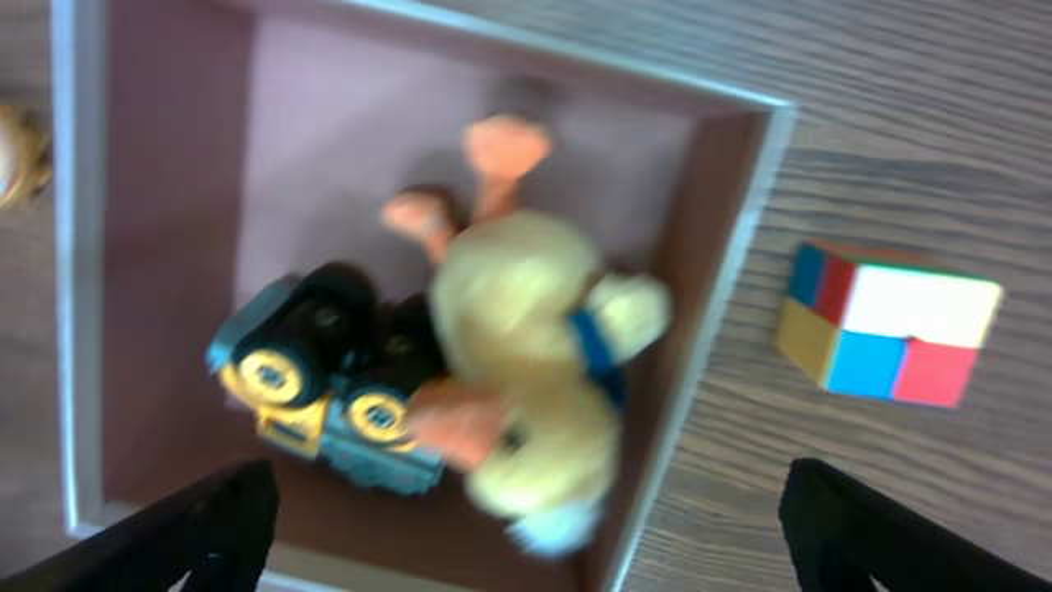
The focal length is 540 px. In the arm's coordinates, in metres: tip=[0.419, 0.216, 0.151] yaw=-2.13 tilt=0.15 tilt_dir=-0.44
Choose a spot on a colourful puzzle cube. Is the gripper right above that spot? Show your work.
Colourful puzzle cube: at (886, 323)
Going straight down, the gripper lands at: (527, 319)
Offset right in the picture ≈ 0.129 m
Offset up in the picture ≈ -0.002 m
Picture right, in the arm's axes = (cos(yaw), sin(yaw)) = (cos(-2.13), sin(-2.13)) = (-0.531, -0.848)
Picture up, in the arm's axes = (-sin(yaw), cos(yaw)) = (0.848, -0.531)
Move = offset right · picture right + offset up · picture up = 0.129 · (-0.531, -0.848) + (-0.002) · (0.848, -0.531) = (-0.070, -0.108) m
New position = tip + move = (0.419, 0.216) + (-0.070, -0.108) = (0.349, 0.108) m
Distance to move = √((-0.070)² + (-0.108)²) = 0.129 m
Lined up (within 0.02 m)? 0.129 ≥ 0.02, so no
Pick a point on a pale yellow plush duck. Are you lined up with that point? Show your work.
Pale yellow plush duck: at (528, 362)
Going straight down, the gripper lands at: (527, 319)
Offset right in the picture ≈ 0.001 m
Offset up in the picture ≈ -0.013 m
Picture right, in the arm's axes = (cos(yaw), sin(yaw)) = (cos(-2.13), sin(-2.13)) = (-0.531, -0.848)
Picture up, in the arm's axes = (-sin(yaw), cos(yaw)) = (0.848, -0.531)
Move = offset right · picture right + offset up · picture up = 0.001 · (-0.531, -0.848) + (-0.013) · (0.848, -0.531) = (-0.012, 0.006) m
New position = tip + move = (0.419, 0.216) + (-0.012, 0.006) = (0.407, 0.222) m
Distance to move = √((-0.012)² + 0.006²) = 0.013 m
Lined up (within 0.02 m)? 0.013 < 0.02, so yes
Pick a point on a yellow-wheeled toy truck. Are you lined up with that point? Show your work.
Yellow-wheeled toy truck: at (322, 387)
Going straight down, the gripper lands at: (527, 319)
Offset right in the picture ≈ -0.076 m
Offset up in the picture ≈ -0.029 m
Picture right, in the arm's axes = (cos(yaw), sin(yaw)) = (cos(-2.13), sin(-2.13)) = (-0.531, -0.848)
Picture up, in the arm's axes = (-sin(yaw), cos(yaw)) = (0.848, -0.531)
Move = offset right · picture right + offset up · picture up = -0.076 · (-0.531, -0.848) + (-0.029) · (0.848, -0.531) = (0.016, 0.080) m
New position = tip + move = (0.419, 0.216) + (0.016, 0.080) = (0.435, 0.296) m
Distance to move = √(0.016² + 0.080²) = 0.082 m
Lined up (within 0.02 m)? 0.082 ≥ 0.02, so no
